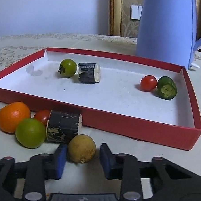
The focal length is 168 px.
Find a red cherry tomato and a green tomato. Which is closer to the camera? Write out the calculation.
Red cherry tomato: at (42, 116), depth: about 19.0 cm
Green tomato: at (30, 133), depth: about 16.3 cm
Depths: 16.3 < 19.0
Closer: green tomato
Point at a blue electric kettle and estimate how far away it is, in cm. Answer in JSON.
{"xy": [167, 20], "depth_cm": 29.6}
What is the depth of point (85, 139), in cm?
14.4
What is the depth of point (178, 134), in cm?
15.4
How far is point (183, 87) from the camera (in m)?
0.26
